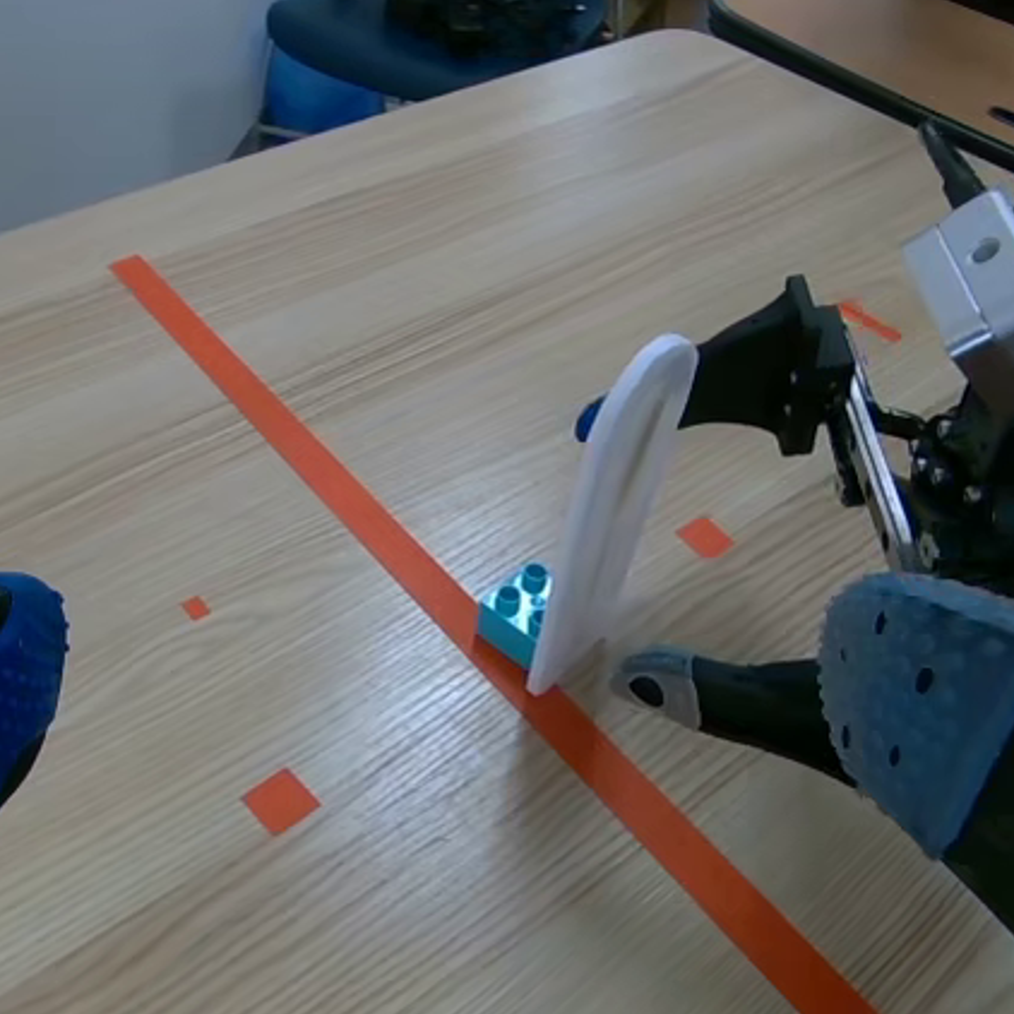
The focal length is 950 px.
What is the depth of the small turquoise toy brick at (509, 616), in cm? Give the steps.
Real span ≈ 3.2 cm
Edges: (501, 649), (522, 567)
Span in pixels = √((522 - 501)² + (649 - 567)²) = 85 px
Distance = focal length · real span / span in pixels = 950 · 3.2 / 85 = 35.8 cm
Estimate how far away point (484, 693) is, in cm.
35.4
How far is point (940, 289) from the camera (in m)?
0.226
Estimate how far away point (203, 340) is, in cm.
47.9
